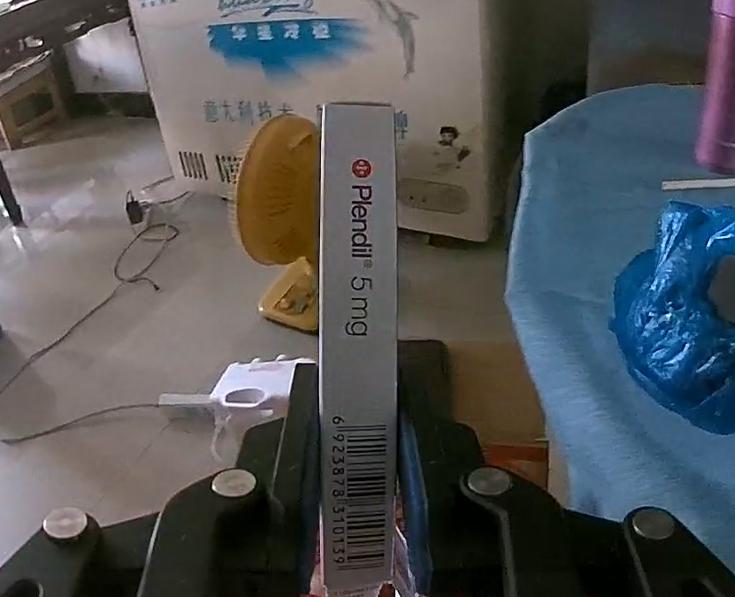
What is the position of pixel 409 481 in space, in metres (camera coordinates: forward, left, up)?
(0.082, -0.007, -0.029)

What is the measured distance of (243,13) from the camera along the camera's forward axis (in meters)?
1.193

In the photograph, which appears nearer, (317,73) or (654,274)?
(654,274)

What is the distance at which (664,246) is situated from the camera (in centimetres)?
13.9

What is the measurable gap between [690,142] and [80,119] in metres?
3.031

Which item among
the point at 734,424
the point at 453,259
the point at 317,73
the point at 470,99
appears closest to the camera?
the point at 734,424

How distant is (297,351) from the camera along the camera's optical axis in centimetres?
118.1

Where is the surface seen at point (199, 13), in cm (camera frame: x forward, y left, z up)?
(124.9, 44.7, 74.8)

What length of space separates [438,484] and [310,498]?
20 millimetres

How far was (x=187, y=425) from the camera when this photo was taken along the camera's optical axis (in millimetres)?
1051

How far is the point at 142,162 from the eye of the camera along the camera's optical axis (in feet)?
6.776

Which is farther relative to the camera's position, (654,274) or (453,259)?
(453,259)

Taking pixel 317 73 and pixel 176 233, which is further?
pixel 176 233

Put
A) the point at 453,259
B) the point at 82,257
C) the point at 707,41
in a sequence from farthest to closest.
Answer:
the point at 82,257 > the point at 453,259 > the point at 707,41

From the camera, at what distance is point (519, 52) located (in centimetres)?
126.3

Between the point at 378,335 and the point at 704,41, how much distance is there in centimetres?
97.9

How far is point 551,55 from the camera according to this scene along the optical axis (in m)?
1.459

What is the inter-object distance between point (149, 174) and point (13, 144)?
1365mm

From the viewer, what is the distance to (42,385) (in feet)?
3.791

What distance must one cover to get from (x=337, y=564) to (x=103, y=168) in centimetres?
236.8

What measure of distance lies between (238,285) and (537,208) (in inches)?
41.26

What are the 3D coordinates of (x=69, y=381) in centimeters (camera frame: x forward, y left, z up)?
(116.3, 71.4, -21.8)

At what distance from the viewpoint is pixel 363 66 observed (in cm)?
115.3
